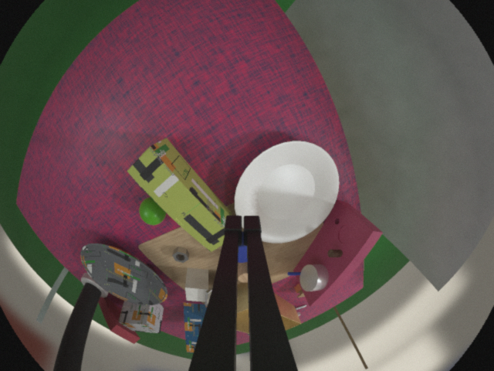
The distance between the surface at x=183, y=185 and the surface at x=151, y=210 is 7.3 cm.
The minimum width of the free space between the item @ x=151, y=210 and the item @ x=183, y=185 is 2.1 cm.
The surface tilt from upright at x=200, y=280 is 0 degrees.
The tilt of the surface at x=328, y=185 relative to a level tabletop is 28 degrees.
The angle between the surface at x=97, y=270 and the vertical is 54 degrees.
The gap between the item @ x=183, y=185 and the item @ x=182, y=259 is 6.9 cm.
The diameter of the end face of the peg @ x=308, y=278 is 5.0 cm.
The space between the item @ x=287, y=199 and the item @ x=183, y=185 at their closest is 0.7 cm.
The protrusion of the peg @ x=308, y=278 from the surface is 2.7 cm.
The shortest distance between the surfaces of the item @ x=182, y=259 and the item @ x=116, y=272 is 4.9 cm.
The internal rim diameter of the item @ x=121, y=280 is 20.4 cm.
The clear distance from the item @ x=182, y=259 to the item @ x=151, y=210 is 6.7 cm.
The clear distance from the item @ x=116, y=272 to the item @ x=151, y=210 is 8.7 cm.
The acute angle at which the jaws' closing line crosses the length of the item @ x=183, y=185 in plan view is 54 degrees.
